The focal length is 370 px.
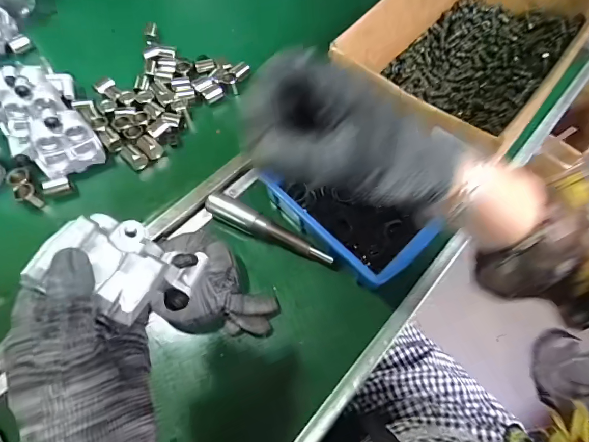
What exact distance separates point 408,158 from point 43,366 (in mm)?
220

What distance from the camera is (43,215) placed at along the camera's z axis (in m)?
0.509

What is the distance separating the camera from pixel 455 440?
383 mm

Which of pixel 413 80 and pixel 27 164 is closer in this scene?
pixel 27 164

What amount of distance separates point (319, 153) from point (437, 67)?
484 mm

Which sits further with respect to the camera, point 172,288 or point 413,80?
point 413,80

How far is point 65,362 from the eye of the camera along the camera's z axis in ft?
0.677

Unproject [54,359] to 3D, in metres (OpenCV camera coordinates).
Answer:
(-0.123, 0.070, 0.206)

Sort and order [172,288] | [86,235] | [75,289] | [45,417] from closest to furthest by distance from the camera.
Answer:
[45,417] → [75,289] → [86,235] → [172,288]

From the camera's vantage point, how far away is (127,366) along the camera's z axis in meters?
0.248

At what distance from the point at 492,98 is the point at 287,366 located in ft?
1.490

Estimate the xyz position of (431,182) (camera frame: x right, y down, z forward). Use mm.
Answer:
(82, -23, 216)

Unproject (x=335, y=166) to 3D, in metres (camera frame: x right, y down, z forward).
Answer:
(0.023, -0.030, 0.201)

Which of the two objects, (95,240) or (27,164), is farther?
(27,164)

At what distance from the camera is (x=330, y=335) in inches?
16.54

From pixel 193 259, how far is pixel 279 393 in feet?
0.638

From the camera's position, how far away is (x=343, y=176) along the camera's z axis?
0.204 metres

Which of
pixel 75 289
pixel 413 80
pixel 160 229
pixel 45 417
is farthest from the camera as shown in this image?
pixel 413 80

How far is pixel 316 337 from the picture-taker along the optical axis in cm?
42.0

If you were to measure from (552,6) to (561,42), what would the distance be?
95 mm

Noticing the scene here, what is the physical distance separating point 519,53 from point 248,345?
0.573m

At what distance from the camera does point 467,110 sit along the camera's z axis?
50.5 centimetres

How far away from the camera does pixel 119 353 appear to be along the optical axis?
0.825ft
